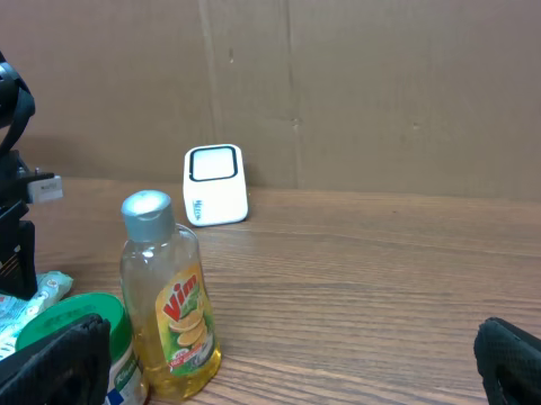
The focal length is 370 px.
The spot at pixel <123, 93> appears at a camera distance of 69.6 centimetres.
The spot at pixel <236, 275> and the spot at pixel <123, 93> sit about 44.9 centimetres from each other.
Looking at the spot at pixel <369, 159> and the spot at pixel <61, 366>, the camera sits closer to the spot at pixel <61, 366>.
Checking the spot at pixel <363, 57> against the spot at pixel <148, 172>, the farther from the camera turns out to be the spot at pixel <148, 172>.
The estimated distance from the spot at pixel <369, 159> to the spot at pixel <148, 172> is 44.0 centimetres.
